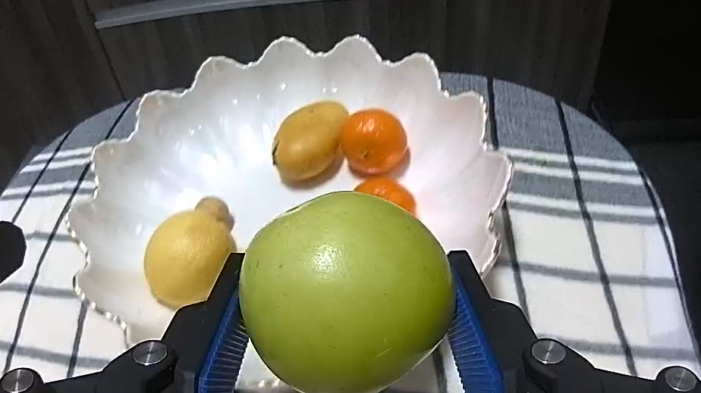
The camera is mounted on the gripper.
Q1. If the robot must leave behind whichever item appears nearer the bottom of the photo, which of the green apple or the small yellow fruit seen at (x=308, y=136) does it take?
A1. the small yellow fruit

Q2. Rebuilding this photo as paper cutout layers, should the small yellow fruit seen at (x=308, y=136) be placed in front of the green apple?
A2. no

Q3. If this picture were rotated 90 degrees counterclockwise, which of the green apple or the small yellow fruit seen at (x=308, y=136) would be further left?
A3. the small yellow fruit

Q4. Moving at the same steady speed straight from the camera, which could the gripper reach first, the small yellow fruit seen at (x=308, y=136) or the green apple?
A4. the green apple

